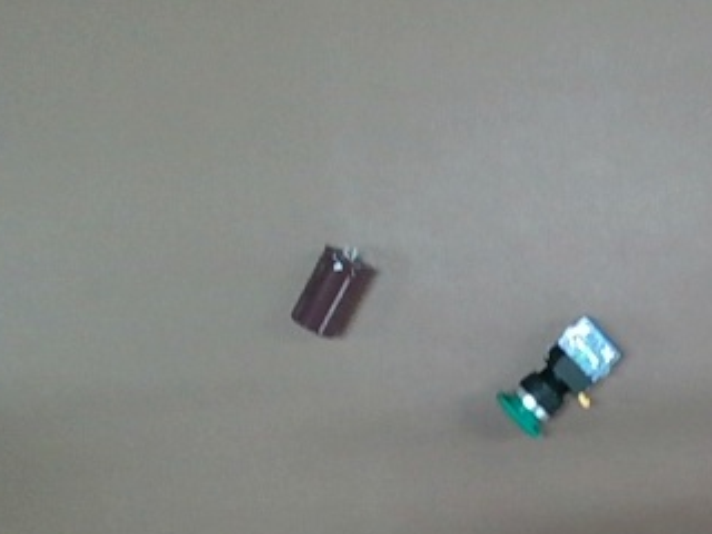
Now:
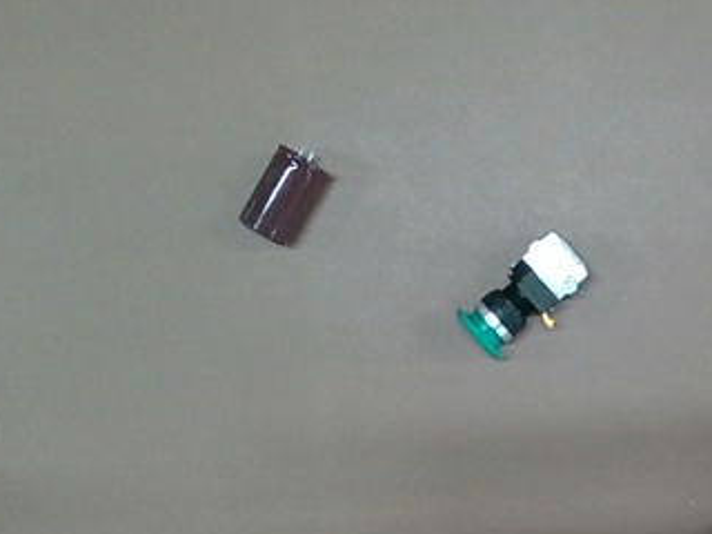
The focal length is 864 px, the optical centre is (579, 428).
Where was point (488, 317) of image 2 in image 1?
[526, 399]
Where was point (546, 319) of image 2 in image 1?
[581, 398]
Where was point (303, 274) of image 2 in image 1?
[351, 364]
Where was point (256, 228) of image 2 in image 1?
[306, 323]
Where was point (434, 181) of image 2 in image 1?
[472, 271]
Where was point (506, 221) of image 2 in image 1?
[541, 306]
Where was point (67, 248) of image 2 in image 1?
[135, 346]
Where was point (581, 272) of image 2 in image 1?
[614, 353]
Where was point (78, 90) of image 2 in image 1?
[141, 201]
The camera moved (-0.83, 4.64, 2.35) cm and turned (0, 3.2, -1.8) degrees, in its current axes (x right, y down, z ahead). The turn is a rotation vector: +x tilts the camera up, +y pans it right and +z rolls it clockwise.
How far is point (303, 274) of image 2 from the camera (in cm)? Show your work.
Match in image 1: (351, 364)
Lens distortion: small
With the camera's turn undone = (351, 364) rotated by (0, -3.2, 1.8) degrees = (301, 355)
Parallax in y = 355 - 274 = 81 px
Pixels from centre = 355 - 428 = -73 px
Depth = (focal length * move down - pixels from centre * move ahead) / parallax = (864 * 4.64 - (-73) * 2.35) / 81 = (4008.96 - (-171.55)) / 81 = 4180.51 / 81 = 51.6 cm
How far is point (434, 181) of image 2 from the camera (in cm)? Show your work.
Match in image 1: (472, 271)
Lens distortion: small
With the camera's turn undone = (472, 271) rotated by (0, -3.2, 1.8) degrees = (428, 266)
Parallax in y = 266 - 181 = 85 px
Pixels from centre = 266 - 428 = -162 px
Depth = (focal length * move down - pixels from centre * move ahead) / parallax = (864 * 4.64 - (-162) * 2.35) / 85 = (4008.96 - (-380.7)) / 85 = 4389.66 / 85 = 51.6 cm
